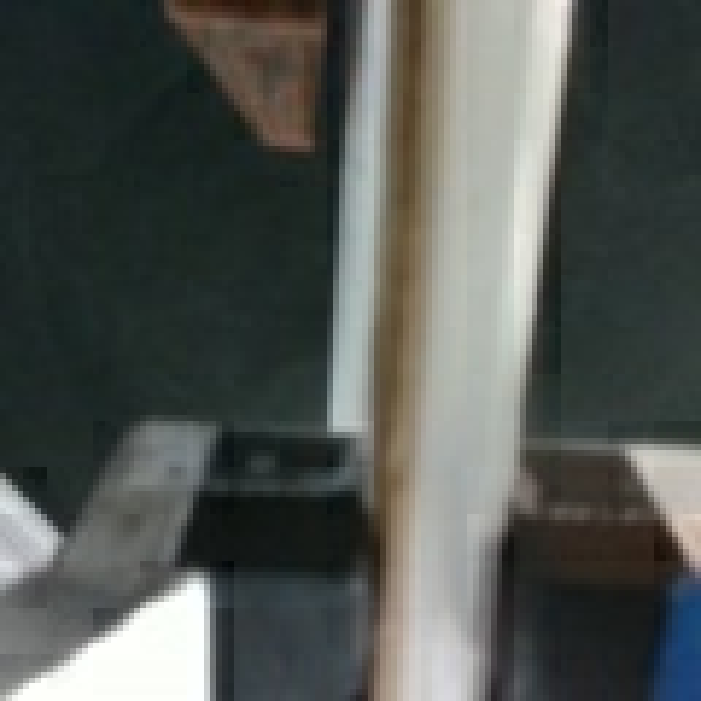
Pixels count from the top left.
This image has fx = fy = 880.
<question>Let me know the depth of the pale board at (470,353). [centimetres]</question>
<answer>5.6 cm</answer>
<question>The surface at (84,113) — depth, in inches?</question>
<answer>20.5 in</answer>
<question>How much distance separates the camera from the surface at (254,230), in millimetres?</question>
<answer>524 mm</answer>
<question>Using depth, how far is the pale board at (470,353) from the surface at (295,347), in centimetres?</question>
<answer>49.5 cm</answer>
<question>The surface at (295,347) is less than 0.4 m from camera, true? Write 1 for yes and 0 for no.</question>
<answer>0</answer>
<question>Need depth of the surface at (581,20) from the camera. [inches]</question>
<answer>17.0 in</answer>
